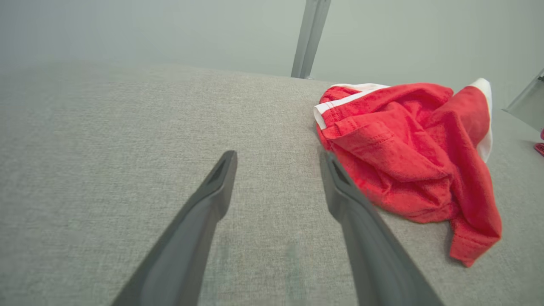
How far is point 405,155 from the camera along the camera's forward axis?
0.17m

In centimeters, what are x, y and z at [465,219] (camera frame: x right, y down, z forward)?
(16.6, 6.2, 17.0)

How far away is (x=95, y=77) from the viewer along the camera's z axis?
11.01 inches

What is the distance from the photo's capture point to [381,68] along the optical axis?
28.38 inches

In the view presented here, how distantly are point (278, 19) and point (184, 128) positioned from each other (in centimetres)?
50.7

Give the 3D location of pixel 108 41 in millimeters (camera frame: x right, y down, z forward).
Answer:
(-462, -300, 566)

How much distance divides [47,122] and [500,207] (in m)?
0.48

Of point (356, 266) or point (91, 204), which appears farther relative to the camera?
point (91, 204)

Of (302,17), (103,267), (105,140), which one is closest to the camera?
(103,267)

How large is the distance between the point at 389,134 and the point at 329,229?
9.3cm

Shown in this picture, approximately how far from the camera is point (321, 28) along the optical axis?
619mm

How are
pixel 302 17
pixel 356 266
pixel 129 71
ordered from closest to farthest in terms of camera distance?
pixel 356 266 < pixel 129 71 < pixel 302 17

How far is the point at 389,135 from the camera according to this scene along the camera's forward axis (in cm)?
17.2

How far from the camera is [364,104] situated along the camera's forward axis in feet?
0.74

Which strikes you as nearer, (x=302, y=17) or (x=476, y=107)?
(x=476, y=107)

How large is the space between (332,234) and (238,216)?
0.07 m

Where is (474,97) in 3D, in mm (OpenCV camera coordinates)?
(185, -45, 181)

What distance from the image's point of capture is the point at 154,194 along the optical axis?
0.532 ft

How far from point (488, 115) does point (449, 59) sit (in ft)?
2.45

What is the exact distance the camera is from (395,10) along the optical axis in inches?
23.68

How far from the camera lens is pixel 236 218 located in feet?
0.52

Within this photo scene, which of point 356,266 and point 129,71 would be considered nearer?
point 356,266

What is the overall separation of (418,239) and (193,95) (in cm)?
28.8
